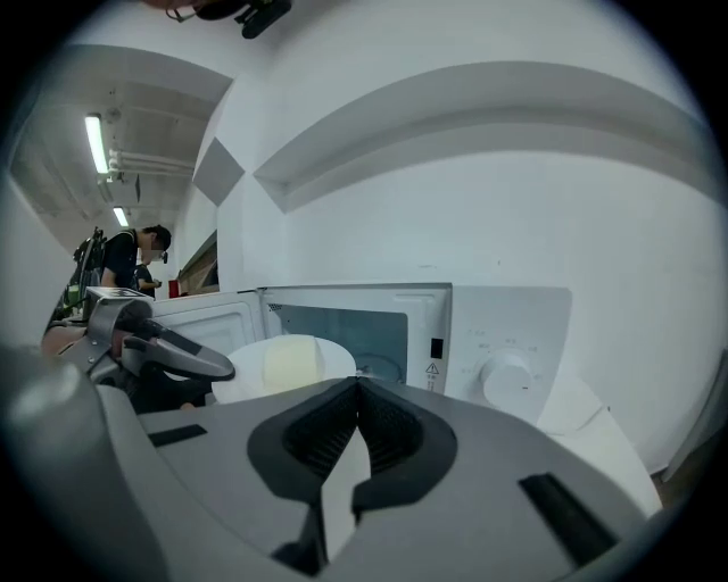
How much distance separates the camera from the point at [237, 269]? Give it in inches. approx. 23.9 in
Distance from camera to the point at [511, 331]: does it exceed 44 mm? yep
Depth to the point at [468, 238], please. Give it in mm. approx. 374 mm
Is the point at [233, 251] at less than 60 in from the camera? yep
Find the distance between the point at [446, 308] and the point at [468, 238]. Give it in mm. approx. 319 mm
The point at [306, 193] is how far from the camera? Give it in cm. approx. 62.5 cm
